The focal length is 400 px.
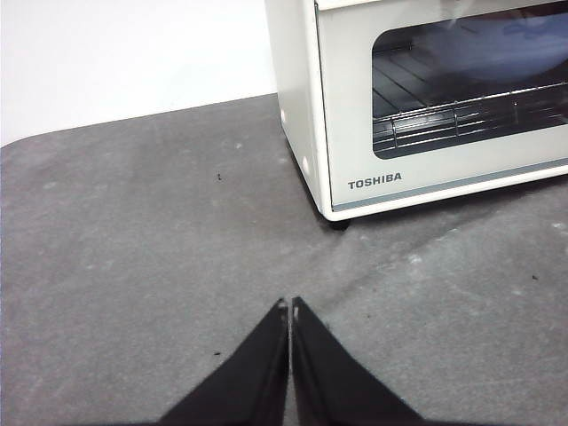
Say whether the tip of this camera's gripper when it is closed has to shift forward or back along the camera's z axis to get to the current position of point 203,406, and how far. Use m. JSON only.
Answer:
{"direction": "back", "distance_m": 0.064}

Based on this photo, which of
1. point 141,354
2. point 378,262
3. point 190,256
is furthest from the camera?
point 190,256

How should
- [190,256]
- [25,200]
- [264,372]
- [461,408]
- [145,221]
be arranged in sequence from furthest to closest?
[25,200] → [145,221] → [190,256] → [461,408] → [264,372]

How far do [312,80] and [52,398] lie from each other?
9.94 inches

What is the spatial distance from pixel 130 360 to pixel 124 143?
1.316 feet

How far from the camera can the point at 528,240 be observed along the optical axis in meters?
0.310

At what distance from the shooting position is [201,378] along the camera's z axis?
24.4 cm

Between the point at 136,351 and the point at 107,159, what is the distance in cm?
35.3

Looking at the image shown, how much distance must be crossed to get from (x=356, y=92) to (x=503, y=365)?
0.186 m

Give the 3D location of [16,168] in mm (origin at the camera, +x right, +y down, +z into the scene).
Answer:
(-378, -63, 558)

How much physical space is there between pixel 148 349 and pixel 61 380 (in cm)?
5.4

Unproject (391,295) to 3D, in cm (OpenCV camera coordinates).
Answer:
(7.0, 5.7, 27.9)

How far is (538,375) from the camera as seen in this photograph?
22.0 centimetres

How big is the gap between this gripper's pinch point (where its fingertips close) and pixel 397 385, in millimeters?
130

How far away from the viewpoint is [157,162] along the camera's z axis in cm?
51.6

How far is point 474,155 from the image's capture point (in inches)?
12.23

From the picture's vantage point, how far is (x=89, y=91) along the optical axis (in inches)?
25.09

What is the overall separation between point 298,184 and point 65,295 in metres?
0.235

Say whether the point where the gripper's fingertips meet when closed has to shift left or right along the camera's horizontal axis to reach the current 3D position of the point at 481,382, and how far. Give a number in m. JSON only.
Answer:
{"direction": "right", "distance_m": 0.104}

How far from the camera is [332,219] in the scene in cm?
31.7

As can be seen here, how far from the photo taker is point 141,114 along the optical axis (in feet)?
2.197

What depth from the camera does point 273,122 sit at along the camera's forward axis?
1.900ft

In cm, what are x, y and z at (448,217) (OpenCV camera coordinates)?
(13.5, 0.4, 34.4)

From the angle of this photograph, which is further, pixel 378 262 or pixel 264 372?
pixel 378 262

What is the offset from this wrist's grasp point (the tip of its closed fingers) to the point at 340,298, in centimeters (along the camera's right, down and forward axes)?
(3.5, 3.3, 15.0)

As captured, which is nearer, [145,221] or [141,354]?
[141,354]

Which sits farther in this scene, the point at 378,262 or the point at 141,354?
the point at 378,262
